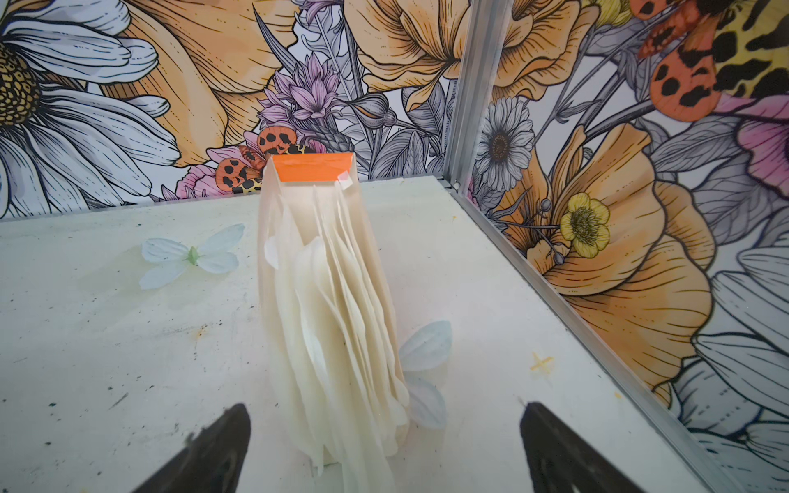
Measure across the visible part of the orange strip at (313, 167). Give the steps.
True span ~ 4.6 cm
Edge pixels: (275, 169), (350, 166)
Span in pixels = sqrt((350 - 275)**2 + (169 - 166)**2) = 75 px
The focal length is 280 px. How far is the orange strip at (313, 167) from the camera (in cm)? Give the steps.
Distance = focal length * true span / span in pixels = 280 * 4.6 / 75 = 17.2 cm
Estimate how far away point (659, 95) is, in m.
0.223
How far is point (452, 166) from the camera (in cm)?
48.6
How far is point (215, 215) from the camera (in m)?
0.350
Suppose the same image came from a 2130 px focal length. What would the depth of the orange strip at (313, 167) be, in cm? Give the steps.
Distance = focal length * true span / span in pixels = 2130 * 4.6 / 75 = 130.6 cm
